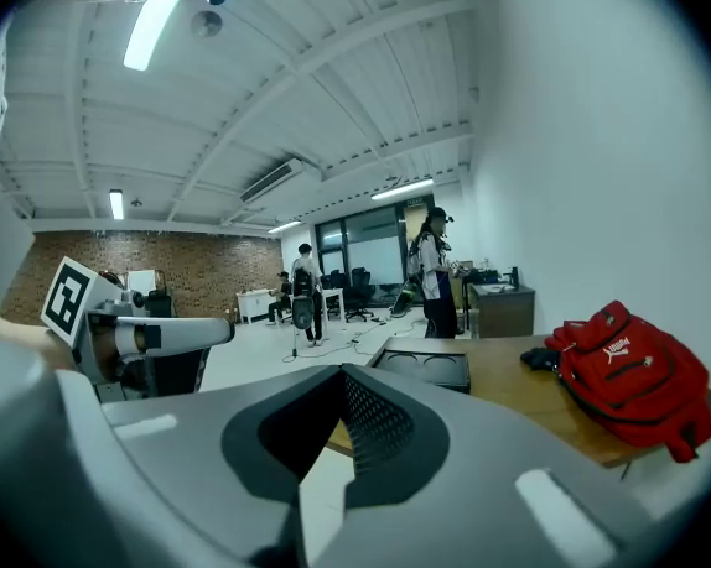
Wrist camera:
What's the depth of point (x=465, y=363) in this frame in m? A rough figure will do. 0.4 metres.
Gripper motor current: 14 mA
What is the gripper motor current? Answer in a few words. 14 mA
For this image, determine the depth of the box at (x=427, y=366). Report lengths in m. A rough figure will do. 0.4 metres.
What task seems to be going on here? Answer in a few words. Unclear, perhaps handling items on the table
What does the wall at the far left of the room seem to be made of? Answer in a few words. Brick
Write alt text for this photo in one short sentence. A wide-angle view past a gripper shows a red backpack on a wooden table and people in a white room.
